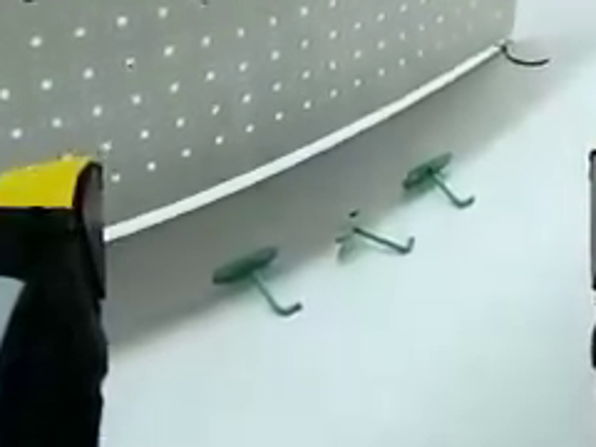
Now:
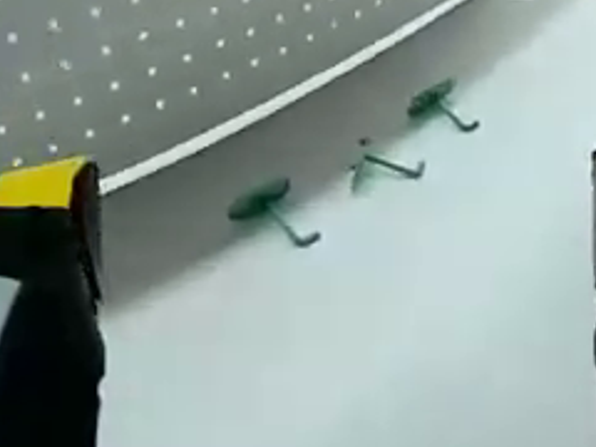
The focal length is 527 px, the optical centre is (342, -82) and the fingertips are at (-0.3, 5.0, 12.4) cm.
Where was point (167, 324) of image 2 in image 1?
[151, 374]
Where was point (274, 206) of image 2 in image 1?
[259, 273]
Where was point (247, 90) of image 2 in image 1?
[240, 155]
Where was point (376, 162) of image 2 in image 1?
[364, 236]
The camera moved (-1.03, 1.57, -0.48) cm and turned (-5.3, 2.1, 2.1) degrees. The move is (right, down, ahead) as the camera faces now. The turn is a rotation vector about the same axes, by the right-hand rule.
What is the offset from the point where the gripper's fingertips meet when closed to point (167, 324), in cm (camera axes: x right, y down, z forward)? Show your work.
Same point in image 1: (151, 374)
Lens distortion: too large to triangulate
Depth ≈ 20.0 cm
Right of the camera ≈ -9.0 cm
Down from the camera ≈ 20.9 cm
From the fingertips = (right, down, depth) - fingertips = (-9.0, 20.9, 20.0) - (-0.3, 5.0, 12.4) = (-8.7, 15.9, 7.6) cm
Between the fingers? no
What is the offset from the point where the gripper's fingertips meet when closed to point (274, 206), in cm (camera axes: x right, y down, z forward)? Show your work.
Same point in image 1: (259, 273)
Lens distortion: too large to triangulate
Depth ≈ 28.6 cm
Right of the camera ≈ -4.1 cm
Down from the camera ≈ 17.6 cm
From the fingertips = (right, down, depth) - fingertips = (-4.1, 17.6, 28.6) - (-0.3, 5.0, 12.4) = (-3.8, 12.6, 16.2) cm
Between the fingers? no
